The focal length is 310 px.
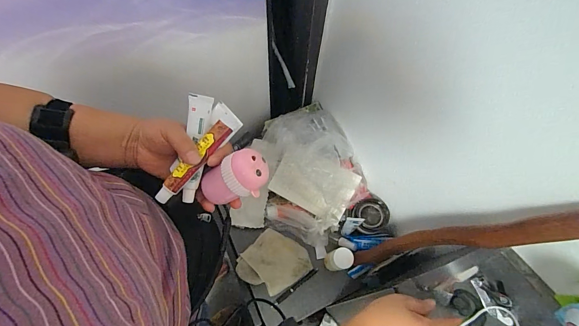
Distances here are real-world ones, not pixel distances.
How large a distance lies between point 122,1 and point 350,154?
56.7 cm

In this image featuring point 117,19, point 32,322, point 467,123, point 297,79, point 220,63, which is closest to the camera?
point 32,322

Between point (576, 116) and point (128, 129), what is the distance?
78.0 centimetres

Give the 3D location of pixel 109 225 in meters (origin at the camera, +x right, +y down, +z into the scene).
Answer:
(-0.154, 0.054, 0.259)

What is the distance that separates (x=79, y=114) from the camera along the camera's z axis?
352mm

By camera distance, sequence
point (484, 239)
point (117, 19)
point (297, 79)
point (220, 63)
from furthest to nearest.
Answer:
point (297, 79)
point (220, 63)
point (117, 19)
point (484, 239)

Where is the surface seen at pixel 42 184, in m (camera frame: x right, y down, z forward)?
(-0.186, 0.016, 0.227)

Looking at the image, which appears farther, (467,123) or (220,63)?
(467,123)

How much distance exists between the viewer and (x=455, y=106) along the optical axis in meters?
0.699

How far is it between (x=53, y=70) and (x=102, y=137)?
0.223 meters

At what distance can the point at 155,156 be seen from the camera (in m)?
0.370

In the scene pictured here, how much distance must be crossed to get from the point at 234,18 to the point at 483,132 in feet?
1.917

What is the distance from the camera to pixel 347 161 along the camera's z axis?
789mm

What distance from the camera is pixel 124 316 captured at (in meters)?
0.212

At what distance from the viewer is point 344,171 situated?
0.769 meters

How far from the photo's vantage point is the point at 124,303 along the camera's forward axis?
21.8 centimetres

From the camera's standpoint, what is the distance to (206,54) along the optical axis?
0.586 metres

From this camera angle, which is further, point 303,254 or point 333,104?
point 333,104

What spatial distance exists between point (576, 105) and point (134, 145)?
77.1 centimetres

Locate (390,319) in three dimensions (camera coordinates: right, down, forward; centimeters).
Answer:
(12.4, 19.3, 38.0)

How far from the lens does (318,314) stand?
732mm

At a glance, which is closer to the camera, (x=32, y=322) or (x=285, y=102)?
(x=32, y=322)

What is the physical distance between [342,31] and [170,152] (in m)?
0.519
